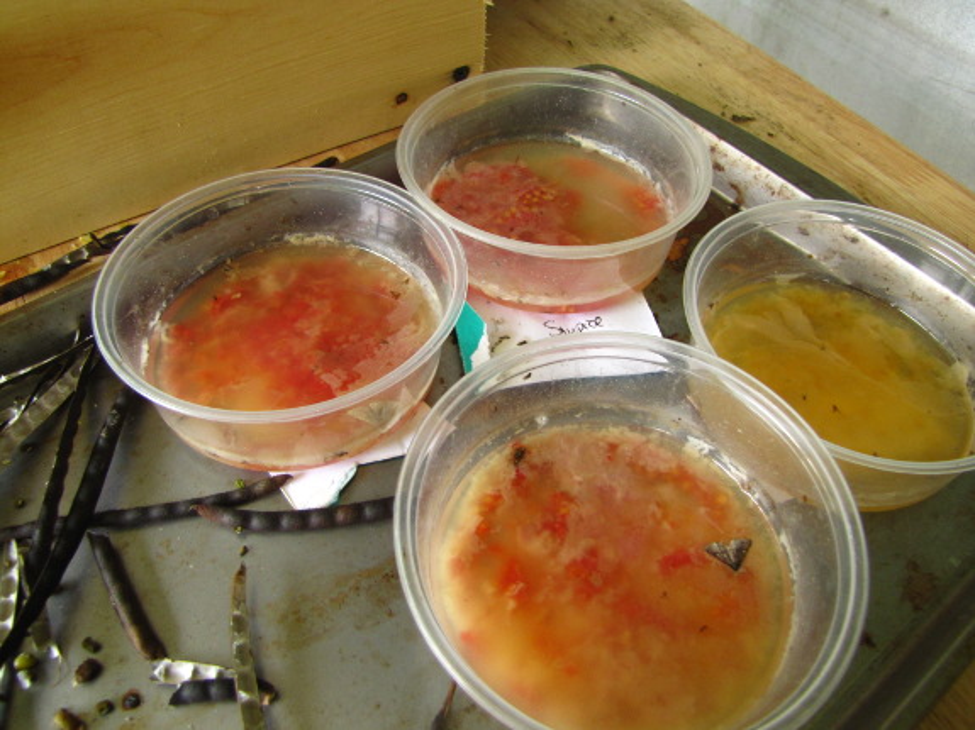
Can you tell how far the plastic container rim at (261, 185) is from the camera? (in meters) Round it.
0.34 m
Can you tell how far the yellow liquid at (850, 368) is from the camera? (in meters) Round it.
0.32 m
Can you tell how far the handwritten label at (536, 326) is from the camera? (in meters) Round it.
0.34 m
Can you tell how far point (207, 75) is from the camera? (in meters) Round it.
0.33 m
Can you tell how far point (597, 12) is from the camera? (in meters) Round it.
0.45 m
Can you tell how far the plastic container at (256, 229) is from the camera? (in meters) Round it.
0.35 m
